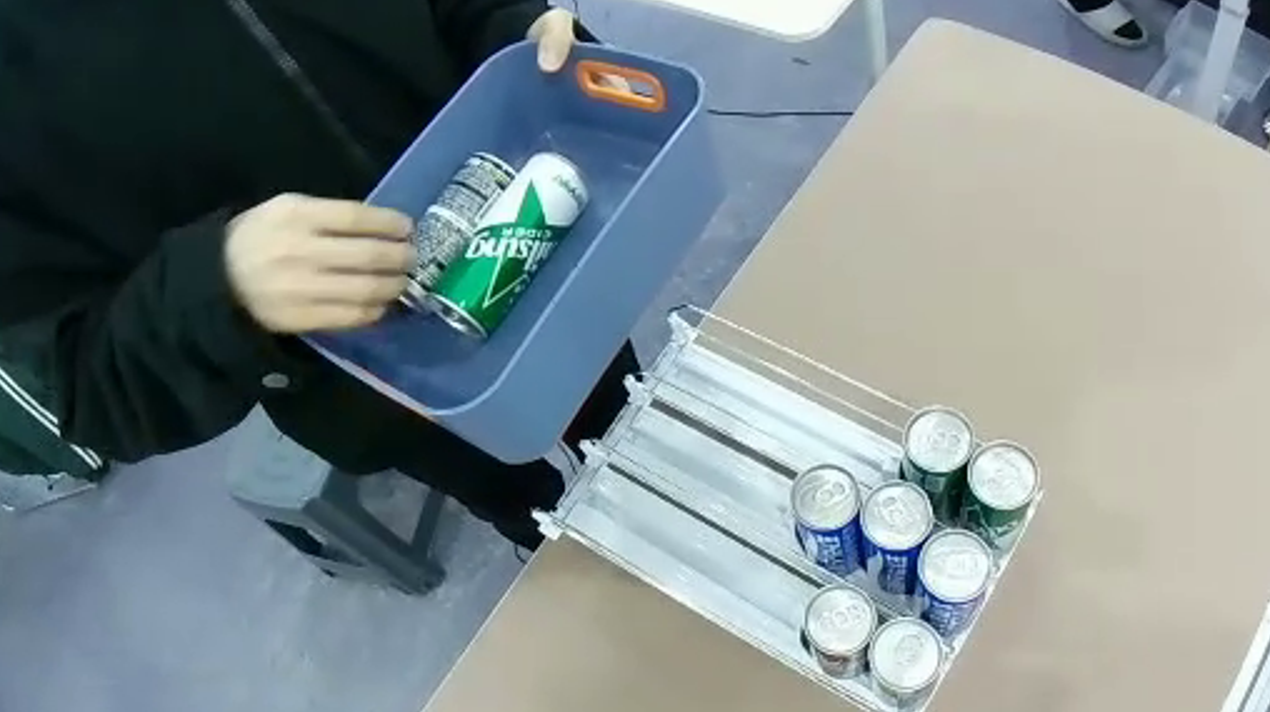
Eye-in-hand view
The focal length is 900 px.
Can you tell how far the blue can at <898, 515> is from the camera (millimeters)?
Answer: 614 mm
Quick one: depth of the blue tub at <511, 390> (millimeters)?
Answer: 514 mm
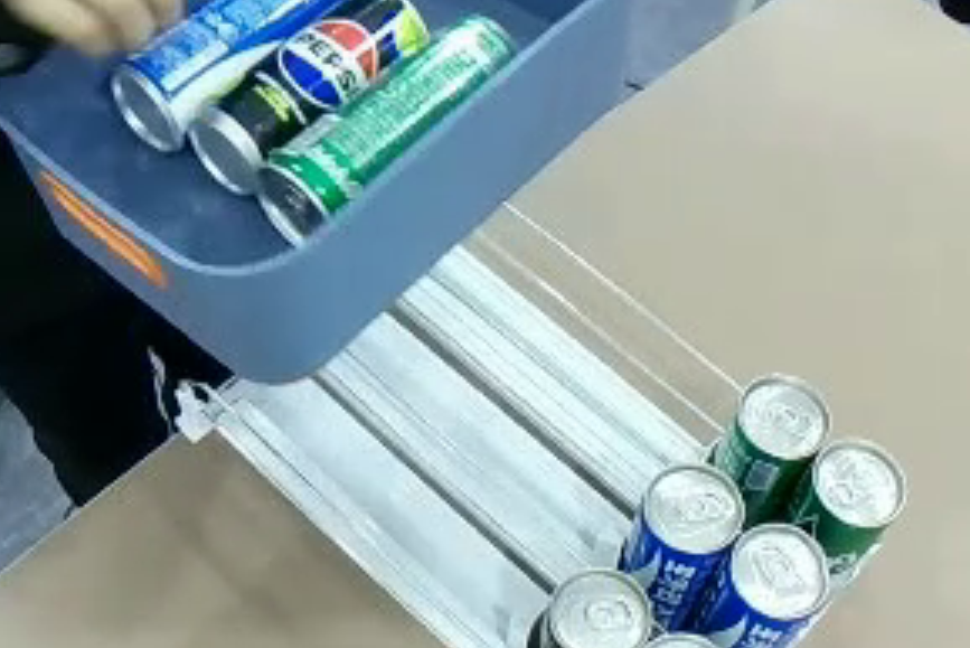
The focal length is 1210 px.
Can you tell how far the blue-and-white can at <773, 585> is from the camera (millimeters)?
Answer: 585 mm
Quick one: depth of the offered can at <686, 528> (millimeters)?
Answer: 598 mm
